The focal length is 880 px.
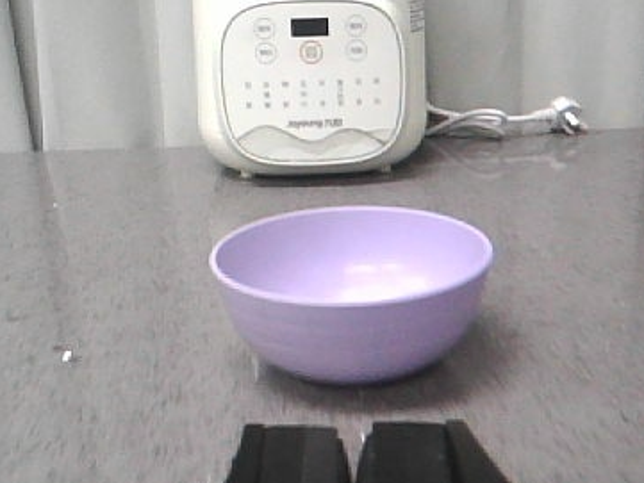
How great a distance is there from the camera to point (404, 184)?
741mm

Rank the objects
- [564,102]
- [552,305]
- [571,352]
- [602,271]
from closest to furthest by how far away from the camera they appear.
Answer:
1. [571,352]
2. [552,305]
3. [602,271]
4. [564,102]

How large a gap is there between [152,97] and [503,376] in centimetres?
61.1

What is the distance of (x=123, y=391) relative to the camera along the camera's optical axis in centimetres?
41.7

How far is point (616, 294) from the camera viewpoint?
50.1 cm

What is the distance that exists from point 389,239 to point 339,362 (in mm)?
115

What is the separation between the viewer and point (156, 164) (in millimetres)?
849

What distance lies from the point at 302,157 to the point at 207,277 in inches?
8.19

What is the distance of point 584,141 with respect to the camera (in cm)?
86.3

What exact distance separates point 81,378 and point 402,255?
0.174 m

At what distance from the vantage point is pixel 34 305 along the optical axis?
0.524 m

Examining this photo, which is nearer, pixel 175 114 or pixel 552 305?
pixel 552 305

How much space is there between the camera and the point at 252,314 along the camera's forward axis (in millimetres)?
381

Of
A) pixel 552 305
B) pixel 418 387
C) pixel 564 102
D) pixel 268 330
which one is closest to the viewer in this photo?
pixel 268 330

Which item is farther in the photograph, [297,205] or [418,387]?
[297,205]

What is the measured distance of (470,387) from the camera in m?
0.404

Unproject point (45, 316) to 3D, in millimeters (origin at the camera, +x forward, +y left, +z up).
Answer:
(509, 156, -43)

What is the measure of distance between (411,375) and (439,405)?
30 mm

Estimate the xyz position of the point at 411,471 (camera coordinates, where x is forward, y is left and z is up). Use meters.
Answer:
(0.102, -0.010, -0.027)

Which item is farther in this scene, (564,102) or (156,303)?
(564,102)

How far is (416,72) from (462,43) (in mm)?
184

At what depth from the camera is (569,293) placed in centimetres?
50.4

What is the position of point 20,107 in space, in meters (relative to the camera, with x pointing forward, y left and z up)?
(0.920, 0.307, 0.136)
